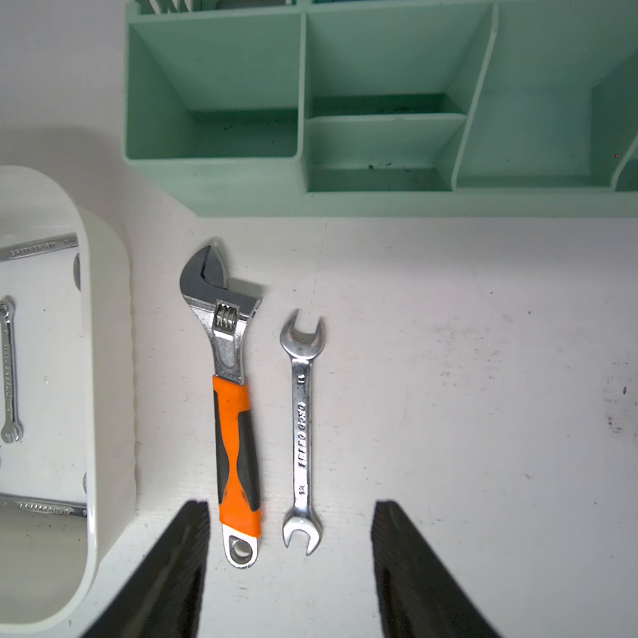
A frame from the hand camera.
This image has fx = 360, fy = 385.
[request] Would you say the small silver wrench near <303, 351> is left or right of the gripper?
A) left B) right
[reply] B
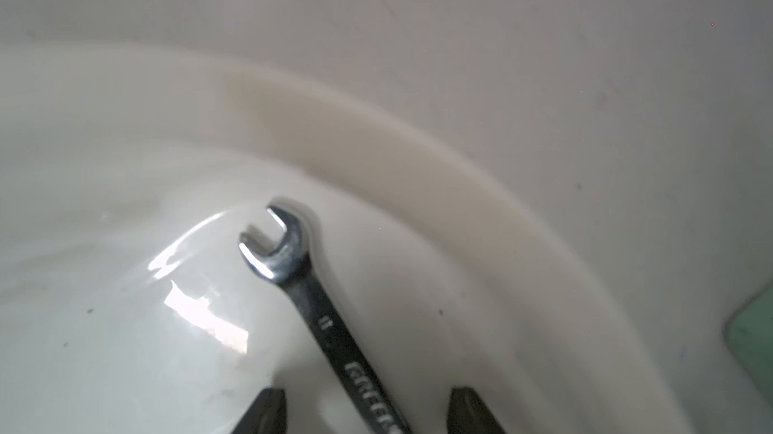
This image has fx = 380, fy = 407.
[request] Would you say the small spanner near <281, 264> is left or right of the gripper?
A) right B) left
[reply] B
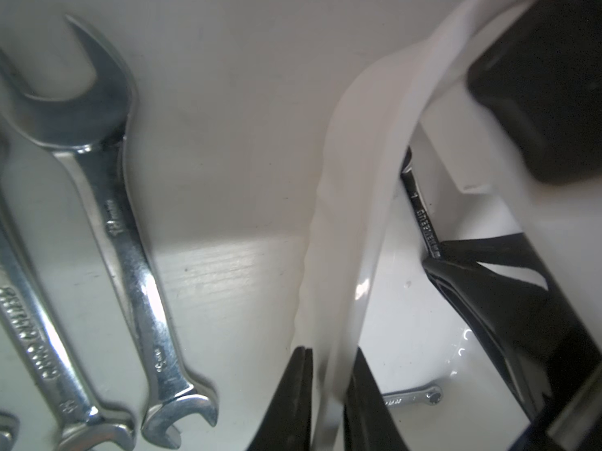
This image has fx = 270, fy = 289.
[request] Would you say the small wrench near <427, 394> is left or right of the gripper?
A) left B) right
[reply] B
